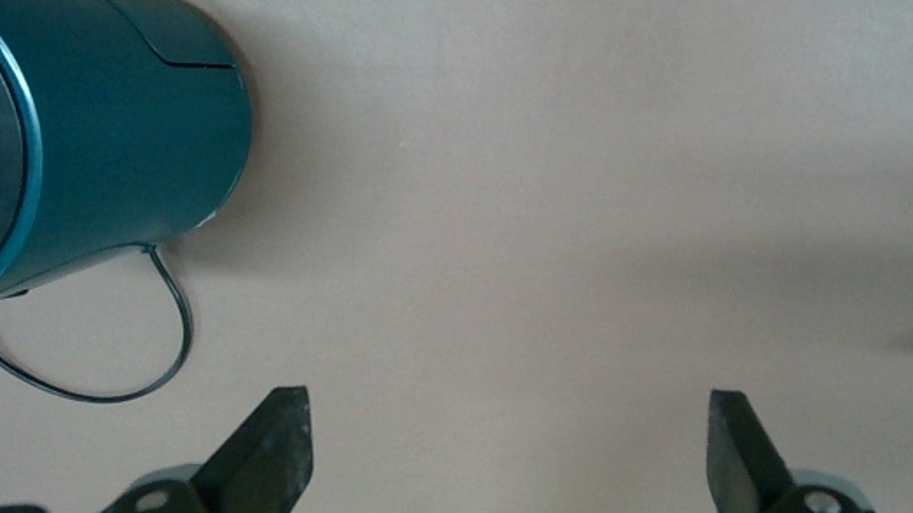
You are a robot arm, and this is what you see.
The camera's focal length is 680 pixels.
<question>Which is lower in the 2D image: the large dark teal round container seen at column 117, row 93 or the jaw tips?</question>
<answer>The jaw tips are lower in the 2D image.</answer>
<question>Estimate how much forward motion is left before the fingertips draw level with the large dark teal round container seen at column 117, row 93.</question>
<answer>Around 29.3 centimetres to go.</answer>
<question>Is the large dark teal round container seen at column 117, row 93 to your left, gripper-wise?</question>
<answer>Yes</answer>
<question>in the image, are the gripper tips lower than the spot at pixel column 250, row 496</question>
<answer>No.</answer>
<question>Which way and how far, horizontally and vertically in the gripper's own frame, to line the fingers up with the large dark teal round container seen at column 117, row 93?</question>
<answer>It's 28.1 centimetres to the left and 9.4 centimetres up.</answer>
